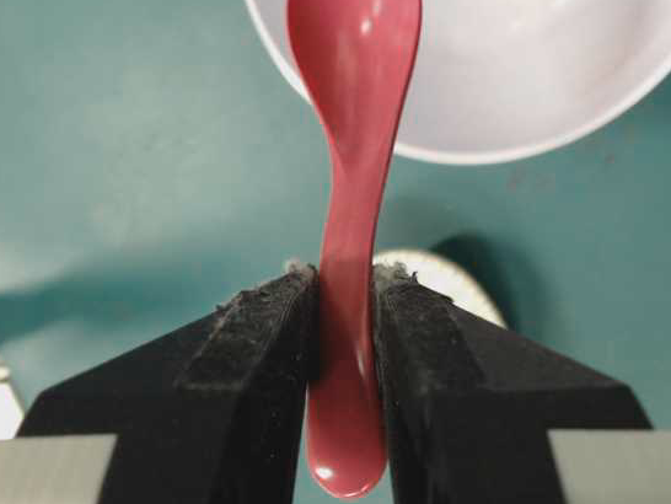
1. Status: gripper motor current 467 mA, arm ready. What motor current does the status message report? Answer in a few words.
467 mA
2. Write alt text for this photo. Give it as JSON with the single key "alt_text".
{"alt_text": "A black two-fingered gripper holds a red spoon above a teal surface, with a white bowl nearby."}
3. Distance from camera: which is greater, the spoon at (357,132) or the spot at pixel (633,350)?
spot at pixel (633,350)
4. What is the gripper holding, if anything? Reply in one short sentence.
The gripper is holding a red spoon.
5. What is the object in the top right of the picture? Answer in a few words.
A white bowl
